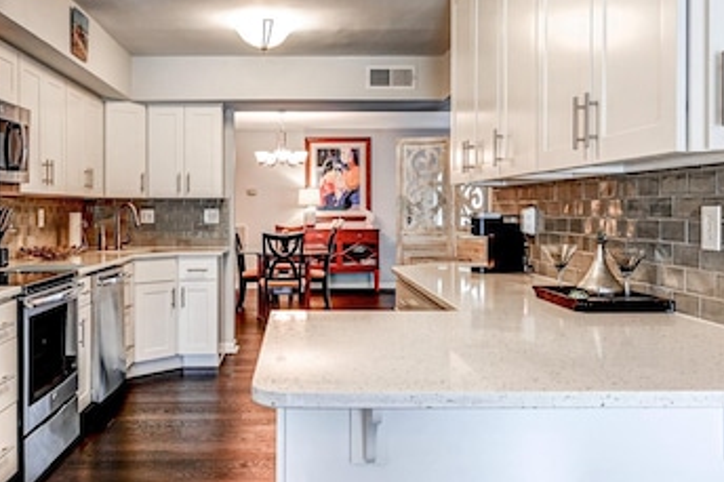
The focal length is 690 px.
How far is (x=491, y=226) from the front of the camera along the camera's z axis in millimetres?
3586

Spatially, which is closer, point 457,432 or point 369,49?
point 457,432

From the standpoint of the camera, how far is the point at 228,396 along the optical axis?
443 cm

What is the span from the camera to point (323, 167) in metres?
9.91

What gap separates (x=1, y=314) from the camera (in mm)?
2736

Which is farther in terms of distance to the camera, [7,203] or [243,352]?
[243,352]

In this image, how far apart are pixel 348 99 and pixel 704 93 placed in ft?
13.2

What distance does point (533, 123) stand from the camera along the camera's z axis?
2341 millimetres

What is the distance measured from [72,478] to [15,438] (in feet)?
1.18

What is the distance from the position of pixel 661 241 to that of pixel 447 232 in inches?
260

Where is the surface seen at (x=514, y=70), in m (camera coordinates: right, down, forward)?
(0.54, -0.62, 2.53)

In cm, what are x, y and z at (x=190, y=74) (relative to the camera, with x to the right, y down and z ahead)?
(-132, -128, 516)

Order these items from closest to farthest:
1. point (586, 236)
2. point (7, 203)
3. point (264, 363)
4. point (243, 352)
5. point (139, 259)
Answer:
point (264, 363) < point (586, 236) < point (7, 203) < point (139, 259) < point (243, 352)

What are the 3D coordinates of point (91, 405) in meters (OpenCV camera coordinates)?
(-1.56, 0.94, 3.94)

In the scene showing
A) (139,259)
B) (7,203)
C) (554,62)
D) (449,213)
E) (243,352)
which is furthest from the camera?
(449,213)

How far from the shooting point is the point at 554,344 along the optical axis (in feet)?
5.46

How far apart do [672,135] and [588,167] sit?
0.60 m

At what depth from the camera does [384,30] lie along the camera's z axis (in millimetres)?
4498

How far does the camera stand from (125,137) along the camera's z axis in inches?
205

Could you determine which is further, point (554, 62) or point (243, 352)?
point (243, 352)

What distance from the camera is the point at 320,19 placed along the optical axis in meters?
4.22

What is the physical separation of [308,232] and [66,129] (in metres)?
5.39

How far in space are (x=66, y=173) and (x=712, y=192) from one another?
12.0ft
